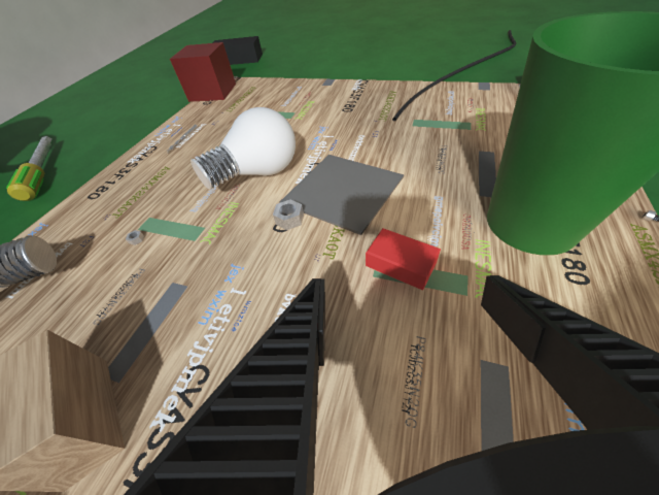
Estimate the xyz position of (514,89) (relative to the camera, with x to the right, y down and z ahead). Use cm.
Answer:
(20.1, -17.2, 31.9)

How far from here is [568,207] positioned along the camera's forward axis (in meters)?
0.145

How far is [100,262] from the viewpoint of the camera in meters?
0.208

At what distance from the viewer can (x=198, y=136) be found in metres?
0.316

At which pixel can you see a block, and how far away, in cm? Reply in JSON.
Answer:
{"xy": [402, 258], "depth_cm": 16.7}

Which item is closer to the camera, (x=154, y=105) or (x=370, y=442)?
(x=370, y=442)

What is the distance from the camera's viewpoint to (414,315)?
0.160 metres

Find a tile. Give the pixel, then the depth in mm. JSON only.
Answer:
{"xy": [345, 192], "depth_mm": 229}

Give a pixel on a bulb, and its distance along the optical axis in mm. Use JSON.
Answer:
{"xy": [248, 149], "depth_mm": 219}

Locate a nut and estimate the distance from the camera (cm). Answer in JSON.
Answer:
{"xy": [287, 209], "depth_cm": 21.9}

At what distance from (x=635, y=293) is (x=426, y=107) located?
238 mm

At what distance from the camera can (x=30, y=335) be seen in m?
0.174

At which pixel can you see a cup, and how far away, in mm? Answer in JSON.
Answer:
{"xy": [579, 130], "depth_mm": 118}

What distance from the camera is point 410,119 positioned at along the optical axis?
29.8cm

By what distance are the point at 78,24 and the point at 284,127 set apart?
60.5cm

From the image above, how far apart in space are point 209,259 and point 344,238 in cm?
9.3

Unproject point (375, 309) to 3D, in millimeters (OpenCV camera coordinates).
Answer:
(26, 35, 164)

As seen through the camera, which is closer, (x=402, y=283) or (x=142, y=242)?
(x=402, y=283)

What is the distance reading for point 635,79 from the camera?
0.322ft

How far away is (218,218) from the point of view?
22.7 centimetres

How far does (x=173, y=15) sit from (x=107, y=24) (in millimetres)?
221

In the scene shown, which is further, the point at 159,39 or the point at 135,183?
the point at 159,39
